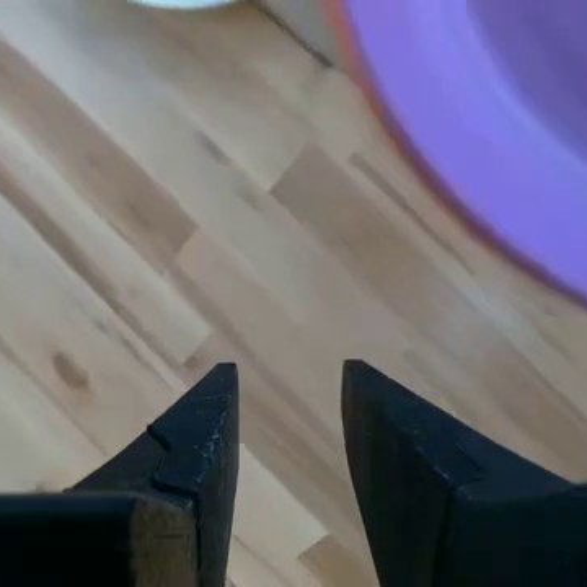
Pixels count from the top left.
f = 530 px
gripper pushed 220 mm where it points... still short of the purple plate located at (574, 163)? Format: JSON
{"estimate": false}
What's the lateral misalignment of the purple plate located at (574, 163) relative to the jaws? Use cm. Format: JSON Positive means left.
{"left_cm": -14.9}
